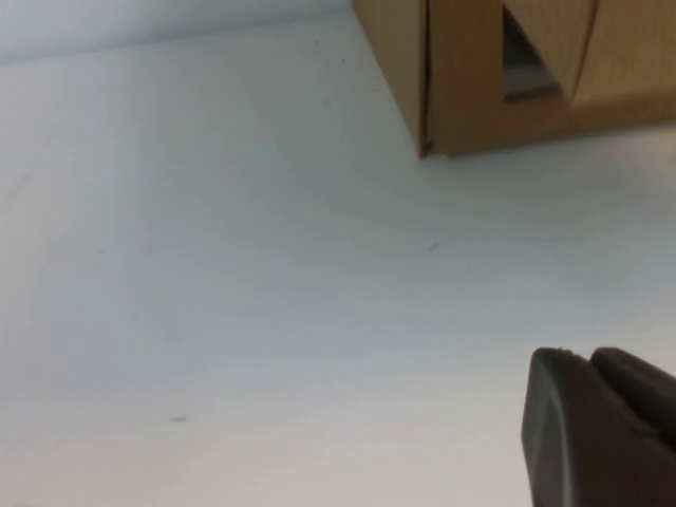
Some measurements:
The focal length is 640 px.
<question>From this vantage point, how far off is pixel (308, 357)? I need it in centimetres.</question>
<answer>31.4 cm</answer>
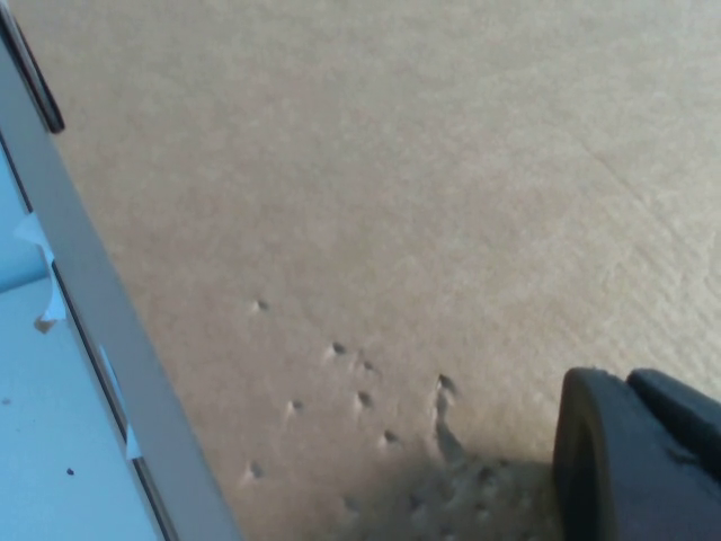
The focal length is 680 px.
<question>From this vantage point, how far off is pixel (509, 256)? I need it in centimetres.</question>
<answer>14.4 cm</answer>
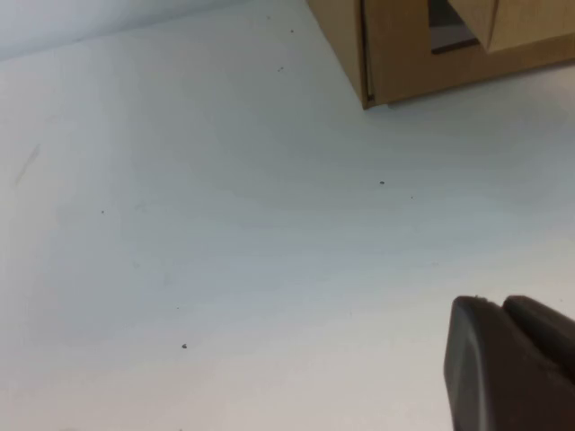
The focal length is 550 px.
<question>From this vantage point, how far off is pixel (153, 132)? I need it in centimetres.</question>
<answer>48.7 cm</answer>
